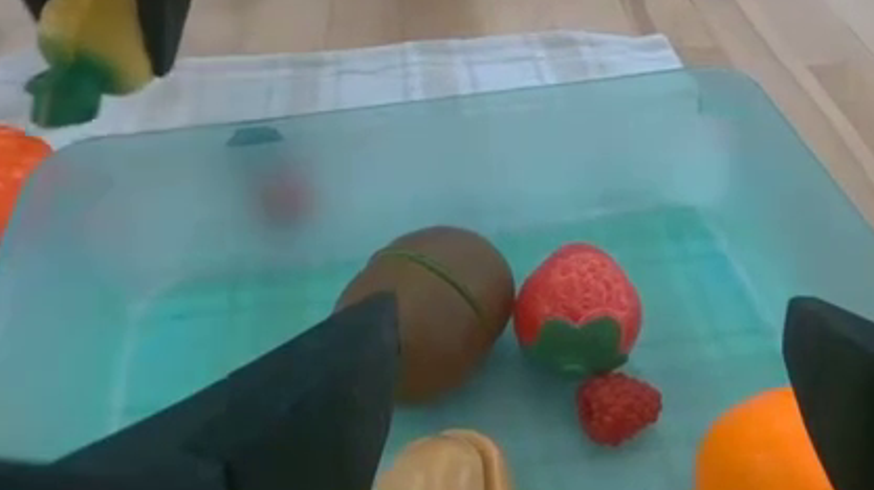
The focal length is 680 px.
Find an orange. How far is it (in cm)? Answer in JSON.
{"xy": [778, 478], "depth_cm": 17.5}
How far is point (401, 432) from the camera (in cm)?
22.8
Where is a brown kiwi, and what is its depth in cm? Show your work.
Pixel: (428, 306)
Edges: (390, 245), (477, 363)
Apparent size = sqrt((477 - 390)**2 + (363 - 245)**2) = 147 px
Actual size ~ 4.9 cm
Depth = focal length * actual size / apparent size = 680 * 4.9 / 147 = 22.7 cm
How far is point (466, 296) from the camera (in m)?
0.22
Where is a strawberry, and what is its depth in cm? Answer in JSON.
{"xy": [577, 317], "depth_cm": 21.5}
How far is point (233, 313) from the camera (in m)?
0.26
